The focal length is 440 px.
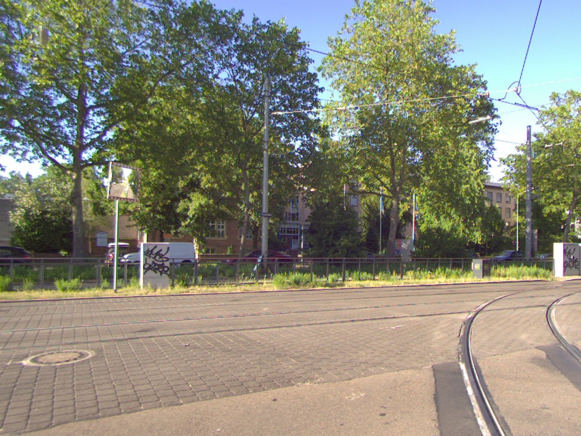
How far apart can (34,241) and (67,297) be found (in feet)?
100.0

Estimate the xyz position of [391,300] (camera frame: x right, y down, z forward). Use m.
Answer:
(2.45, 1.92, 10.42)

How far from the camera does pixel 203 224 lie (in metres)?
39.5

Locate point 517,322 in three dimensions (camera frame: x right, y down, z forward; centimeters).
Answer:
(401, 177, 747)

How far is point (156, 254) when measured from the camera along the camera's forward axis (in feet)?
44.0

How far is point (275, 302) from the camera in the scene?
9.68 metres

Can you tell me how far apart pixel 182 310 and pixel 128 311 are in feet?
3.19

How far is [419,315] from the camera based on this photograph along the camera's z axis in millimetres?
8127

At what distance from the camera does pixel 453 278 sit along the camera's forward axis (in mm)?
16937

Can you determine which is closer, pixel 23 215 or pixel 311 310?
pixel 311 310

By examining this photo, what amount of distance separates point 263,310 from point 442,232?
83.7 ft

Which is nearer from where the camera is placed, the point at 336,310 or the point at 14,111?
the point at 336,310

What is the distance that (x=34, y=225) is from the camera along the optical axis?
3620 centimetres

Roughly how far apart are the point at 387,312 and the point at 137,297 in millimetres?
5769

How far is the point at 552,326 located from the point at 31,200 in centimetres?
3886

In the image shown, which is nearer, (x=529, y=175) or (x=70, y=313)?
(x=70, y=313)

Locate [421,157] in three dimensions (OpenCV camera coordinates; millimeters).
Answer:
(8691, -3816, 28750)

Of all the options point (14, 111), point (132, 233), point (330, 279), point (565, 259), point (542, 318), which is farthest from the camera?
point (132, 233)

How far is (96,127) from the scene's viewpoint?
2552 centimetres

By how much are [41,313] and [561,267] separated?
77.0 ft

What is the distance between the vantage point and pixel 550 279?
57.9 feet

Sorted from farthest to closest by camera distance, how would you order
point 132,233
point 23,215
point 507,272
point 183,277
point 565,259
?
point 132,233, point 23,215, point 565,259, point 507,272, point 183,277

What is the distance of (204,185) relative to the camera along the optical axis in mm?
41483
